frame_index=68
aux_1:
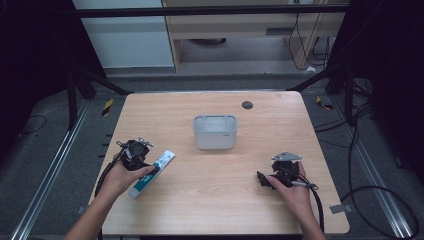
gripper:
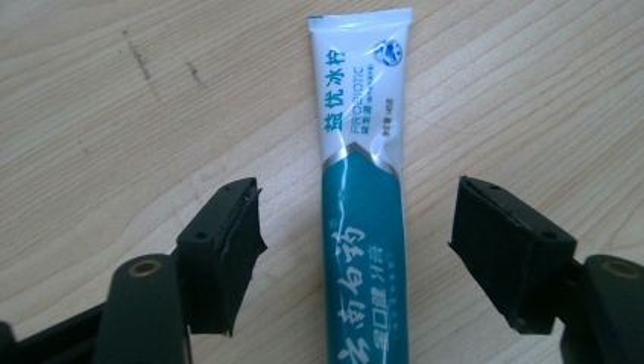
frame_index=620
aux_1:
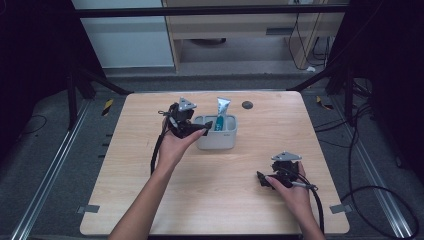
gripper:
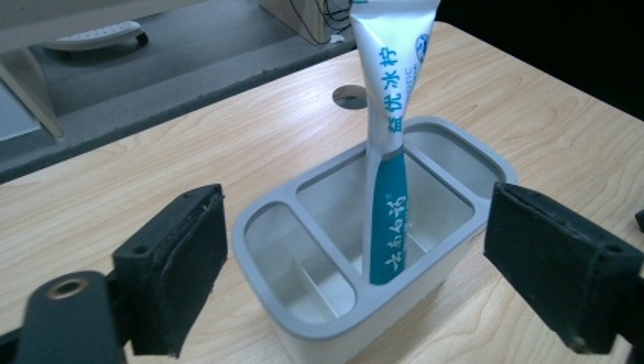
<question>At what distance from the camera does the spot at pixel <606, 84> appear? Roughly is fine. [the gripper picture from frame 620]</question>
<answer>The distance from the camera to the spot at pixel <606, 84> is 683 mm.</answer>
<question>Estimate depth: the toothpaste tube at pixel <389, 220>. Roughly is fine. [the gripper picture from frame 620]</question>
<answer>The toothpaste tube at pixel <389, 220> lies at roughly 181 mm from the camera.</answer>
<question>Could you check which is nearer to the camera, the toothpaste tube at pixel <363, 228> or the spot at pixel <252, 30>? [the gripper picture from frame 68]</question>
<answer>Of the toothpaste tube at pixel <363, 228> and the spot at pixel <252, 30>, the shallower in depth is the toothpaste tube at pixel <363, 228>.</answer>
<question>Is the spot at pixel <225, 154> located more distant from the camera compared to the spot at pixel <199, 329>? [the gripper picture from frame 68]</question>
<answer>yep</answer>
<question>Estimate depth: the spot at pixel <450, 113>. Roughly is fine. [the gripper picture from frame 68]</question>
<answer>The estimated depth of the spot at pixel <450, 113> from the camera is 150 mm.</answer>
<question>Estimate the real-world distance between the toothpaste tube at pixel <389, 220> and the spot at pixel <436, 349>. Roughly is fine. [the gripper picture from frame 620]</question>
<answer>The toothpaste tube at pixel <389, 220> and the spot at pixel <436, 349> are 112 mm apart.</answer>
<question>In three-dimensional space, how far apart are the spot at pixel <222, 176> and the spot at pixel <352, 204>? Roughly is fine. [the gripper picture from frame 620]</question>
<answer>The distance from the spot at pixel <222, 176> to the spot at pixel <352, 204> is 159 mm.</answer>
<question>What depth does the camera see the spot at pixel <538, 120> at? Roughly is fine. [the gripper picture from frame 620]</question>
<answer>The distance from the camera to the spot at pixel <538, 120> is 381 mm.</answer>
